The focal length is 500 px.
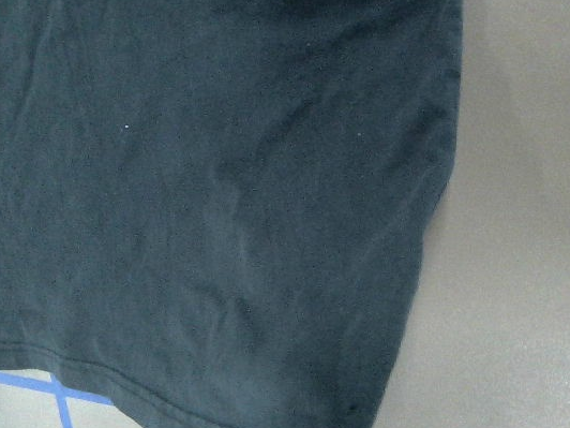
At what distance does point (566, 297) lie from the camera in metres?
0.21

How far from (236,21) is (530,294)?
0.18 meters

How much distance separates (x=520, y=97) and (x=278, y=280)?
0.14m

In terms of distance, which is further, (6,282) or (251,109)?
(6,282)

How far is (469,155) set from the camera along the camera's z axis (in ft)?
0.71

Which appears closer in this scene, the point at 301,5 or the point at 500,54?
the point at 500,54

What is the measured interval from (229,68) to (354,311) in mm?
136

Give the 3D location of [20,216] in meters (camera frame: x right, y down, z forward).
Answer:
(-0.176, 0.001, 0.331)

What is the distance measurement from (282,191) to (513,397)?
150 mm

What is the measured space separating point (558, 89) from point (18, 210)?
319 millimetres

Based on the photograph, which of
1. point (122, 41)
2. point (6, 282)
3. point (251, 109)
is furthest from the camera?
point (6, 282)

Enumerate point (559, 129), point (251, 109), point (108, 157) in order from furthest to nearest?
point (108, 157) → point (251, 109) → point (559, 129)

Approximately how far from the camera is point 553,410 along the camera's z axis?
0.23 m

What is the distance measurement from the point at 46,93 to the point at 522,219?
0.27 metres

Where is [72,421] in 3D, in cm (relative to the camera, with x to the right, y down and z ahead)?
(-16.2, 15.8, 37.5)

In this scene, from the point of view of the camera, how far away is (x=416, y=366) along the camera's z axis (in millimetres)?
250

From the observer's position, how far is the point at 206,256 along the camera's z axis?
0.28 meters

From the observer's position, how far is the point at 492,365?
0.23 meters

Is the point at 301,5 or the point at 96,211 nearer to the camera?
the point at 301,5

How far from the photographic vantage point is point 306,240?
9.82 inches

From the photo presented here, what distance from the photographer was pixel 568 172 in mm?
202

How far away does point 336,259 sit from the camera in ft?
0.81

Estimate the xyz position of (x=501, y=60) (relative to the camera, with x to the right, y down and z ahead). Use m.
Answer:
(0.088, -0.062, 0.202)
